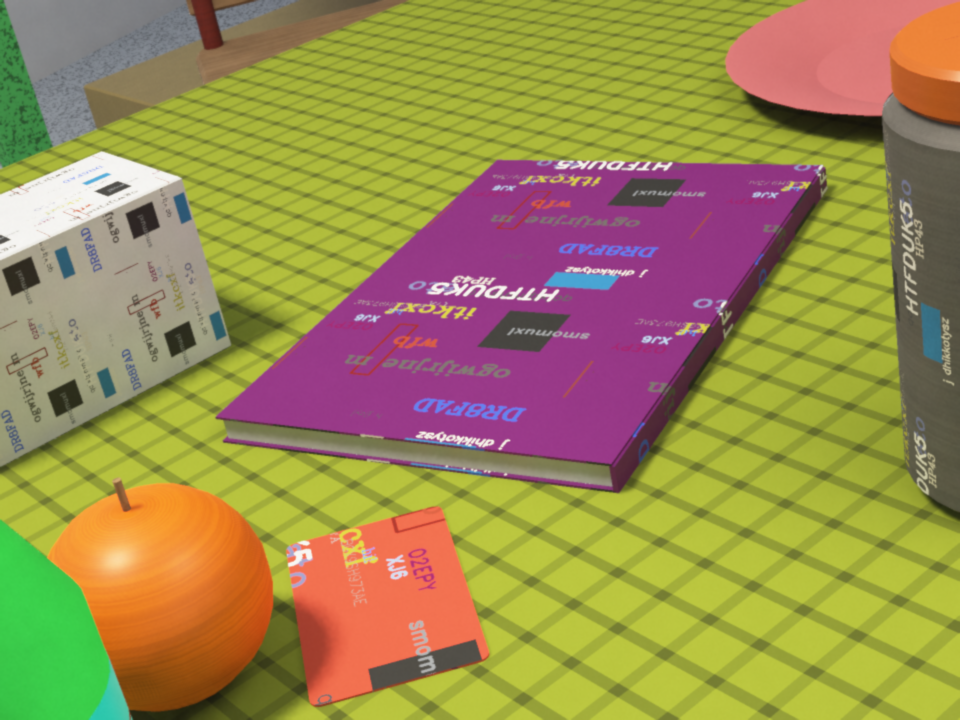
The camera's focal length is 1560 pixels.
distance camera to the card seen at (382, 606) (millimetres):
485
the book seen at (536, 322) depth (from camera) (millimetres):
610
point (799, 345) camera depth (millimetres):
580
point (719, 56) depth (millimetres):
878
